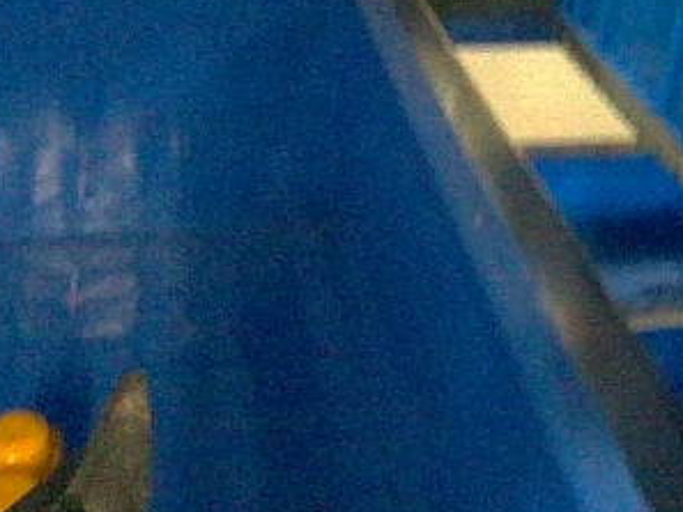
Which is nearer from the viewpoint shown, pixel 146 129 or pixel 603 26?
pixel 146 129

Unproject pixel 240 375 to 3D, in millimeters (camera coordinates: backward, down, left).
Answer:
(-510, 65, 54)

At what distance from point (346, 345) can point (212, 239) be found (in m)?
0.126

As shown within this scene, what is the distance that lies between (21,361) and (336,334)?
0.170 m

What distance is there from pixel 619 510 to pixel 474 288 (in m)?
0.103

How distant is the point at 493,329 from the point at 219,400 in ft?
0.748

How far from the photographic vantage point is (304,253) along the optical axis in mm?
587

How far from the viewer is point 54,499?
88 millimetres

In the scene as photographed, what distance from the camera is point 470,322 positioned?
1.080ft

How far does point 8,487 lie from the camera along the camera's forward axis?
38.0 cm

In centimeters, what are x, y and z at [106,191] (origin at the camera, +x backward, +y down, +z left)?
(-58.5, -3.9, 14.2)

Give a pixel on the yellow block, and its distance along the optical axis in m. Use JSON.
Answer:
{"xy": [12, 460], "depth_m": 0.392}

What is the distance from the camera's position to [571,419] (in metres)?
0.266

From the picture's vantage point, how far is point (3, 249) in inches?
23.14

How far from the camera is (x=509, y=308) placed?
304 millimetres

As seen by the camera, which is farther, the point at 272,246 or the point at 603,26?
the point at 603,26

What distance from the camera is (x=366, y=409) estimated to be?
487 millimetres
